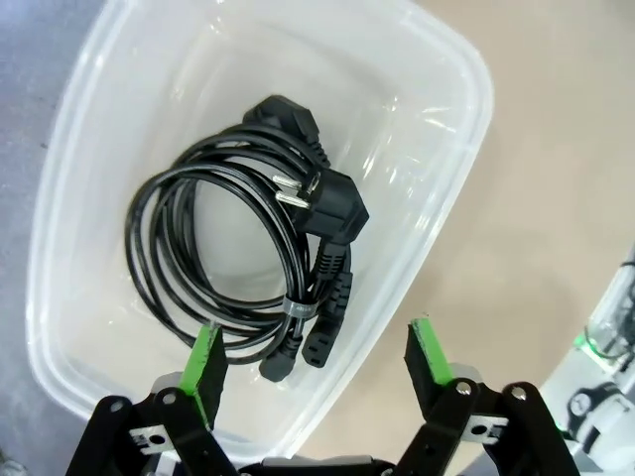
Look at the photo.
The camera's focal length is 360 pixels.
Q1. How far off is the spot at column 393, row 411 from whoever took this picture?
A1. The spot at column 393, row 411 appears at a camera distance of 37.0 centimeters.

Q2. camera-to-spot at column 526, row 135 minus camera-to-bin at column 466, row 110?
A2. The offset in depth of the spot at column 526, row 135 relative to the bin at column 466, row 110 is 11.5 centimeters.

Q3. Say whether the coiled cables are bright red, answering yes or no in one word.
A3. No

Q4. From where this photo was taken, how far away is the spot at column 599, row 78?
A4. Looking through the camera, the spot at column 599, row 78 is about 26.6 centimeters away.

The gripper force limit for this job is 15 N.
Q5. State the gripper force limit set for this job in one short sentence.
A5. The gripper force limit is 15 N.

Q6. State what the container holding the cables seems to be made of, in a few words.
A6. Translucent plastic

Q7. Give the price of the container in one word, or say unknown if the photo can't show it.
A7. Unknown

